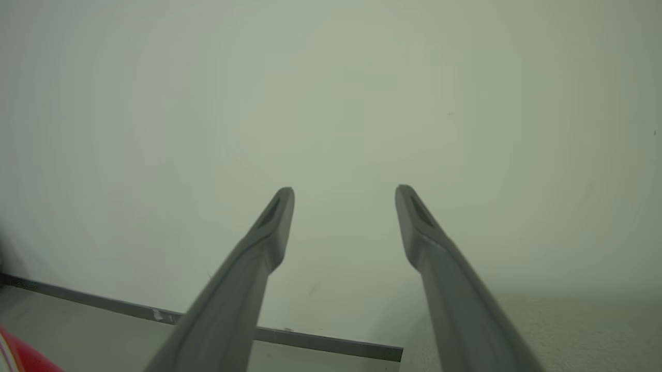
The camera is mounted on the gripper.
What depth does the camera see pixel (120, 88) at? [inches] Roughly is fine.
20
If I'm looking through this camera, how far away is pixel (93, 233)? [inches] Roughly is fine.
26
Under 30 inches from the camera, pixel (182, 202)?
Yes.
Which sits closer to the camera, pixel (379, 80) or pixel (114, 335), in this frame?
pixel (379, 80)
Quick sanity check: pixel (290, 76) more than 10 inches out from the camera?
Yes.
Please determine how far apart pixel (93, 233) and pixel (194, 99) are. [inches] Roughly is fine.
20
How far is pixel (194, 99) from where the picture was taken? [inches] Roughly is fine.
19
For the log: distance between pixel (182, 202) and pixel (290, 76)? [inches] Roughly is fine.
15
